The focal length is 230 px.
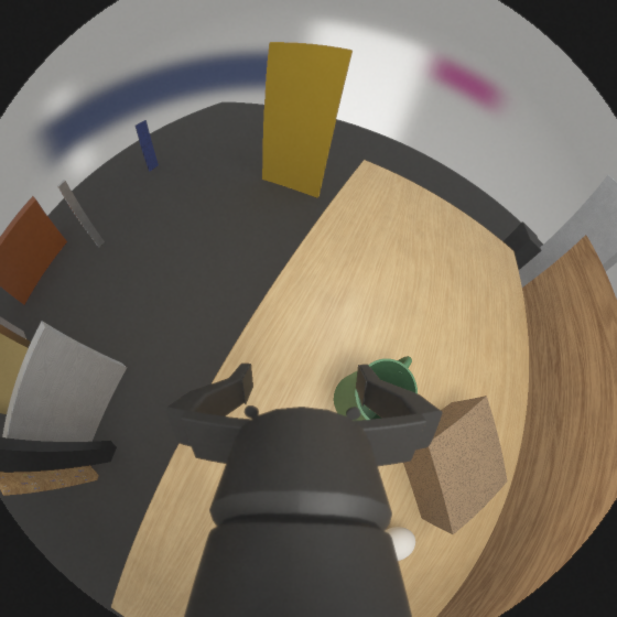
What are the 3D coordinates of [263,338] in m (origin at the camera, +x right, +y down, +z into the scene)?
(-0.073, 0.049, 0.361)

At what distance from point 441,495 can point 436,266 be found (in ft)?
1.615

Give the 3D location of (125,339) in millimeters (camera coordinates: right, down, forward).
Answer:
(-1176, 201, 1100)

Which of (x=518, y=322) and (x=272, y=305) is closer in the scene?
(x=272, y=305)

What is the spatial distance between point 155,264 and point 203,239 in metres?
0.407

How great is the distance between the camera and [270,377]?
1.099 feet

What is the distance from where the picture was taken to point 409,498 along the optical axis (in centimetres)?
26.3

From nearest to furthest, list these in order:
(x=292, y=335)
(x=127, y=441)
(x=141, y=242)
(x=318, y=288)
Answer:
(x=292, y=335)
(x=318, y=288)
(x=127, y=441)
(x=141, y=242)

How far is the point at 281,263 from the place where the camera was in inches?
58.78

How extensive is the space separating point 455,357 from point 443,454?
23.1cm

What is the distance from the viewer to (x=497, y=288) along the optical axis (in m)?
0.512

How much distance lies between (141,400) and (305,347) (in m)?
1.227

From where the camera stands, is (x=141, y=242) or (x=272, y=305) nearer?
(x=272, y=305)

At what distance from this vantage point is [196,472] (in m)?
0.249

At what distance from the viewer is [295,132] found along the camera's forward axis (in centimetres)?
137.9

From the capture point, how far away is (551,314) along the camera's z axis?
511mm

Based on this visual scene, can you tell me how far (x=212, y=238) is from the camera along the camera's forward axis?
1519mm
